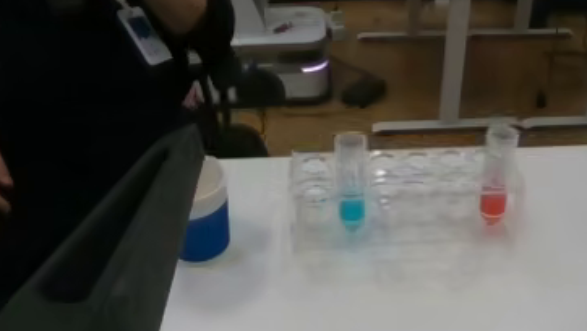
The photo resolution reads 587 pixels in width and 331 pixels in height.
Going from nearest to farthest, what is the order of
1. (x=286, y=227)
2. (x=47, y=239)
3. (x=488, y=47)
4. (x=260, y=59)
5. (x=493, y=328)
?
(x=493, y=328) < (x=286, y=227) < (x=47, y=239) < (x=260, y=59) < (x=488, y=47)

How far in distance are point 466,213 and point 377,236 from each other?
0.349ft

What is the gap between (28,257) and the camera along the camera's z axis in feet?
2.783

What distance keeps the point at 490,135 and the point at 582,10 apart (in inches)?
121.72

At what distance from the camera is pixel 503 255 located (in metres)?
0.512

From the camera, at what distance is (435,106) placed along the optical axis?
7.130ft

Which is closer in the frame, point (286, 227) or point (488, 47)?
point (286, 227)

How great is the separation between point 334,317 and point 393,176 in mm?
217

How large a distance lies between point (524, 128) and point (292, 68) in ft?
3.164

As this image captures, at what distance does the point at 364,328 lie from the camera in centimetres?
46.1

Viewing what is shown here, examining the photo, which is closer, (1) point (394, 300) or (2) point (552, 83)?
(1) point (394, 300)

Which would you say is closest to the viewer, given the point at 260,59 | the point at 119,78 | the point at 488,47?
the point at 119,78

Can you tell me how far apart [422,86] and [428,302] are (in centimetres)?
196.0

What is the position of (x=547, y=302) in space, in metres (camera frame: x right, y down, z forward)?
(0.236, 0.128, 0.460)

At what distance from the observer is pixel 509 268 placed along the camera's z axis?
0.499 m

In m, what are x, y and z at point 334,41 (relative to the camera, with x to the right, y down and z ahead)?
(0.230, -0.663, 2.803)

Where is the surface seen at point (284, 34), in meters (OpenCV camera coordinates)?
(-0.028, -0.533, 2.167)

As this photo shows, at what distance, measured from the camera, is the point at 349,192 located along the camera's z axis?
0.508 meters

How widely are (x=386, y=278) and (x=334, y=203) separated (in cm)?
12.6

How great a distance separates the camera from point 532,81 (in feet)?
7.476

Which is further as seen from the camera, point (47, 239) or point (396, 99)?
point (396, 99)

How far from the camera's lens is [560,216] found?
0.551 m

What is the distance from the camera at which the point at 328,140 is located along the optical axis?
2.020m
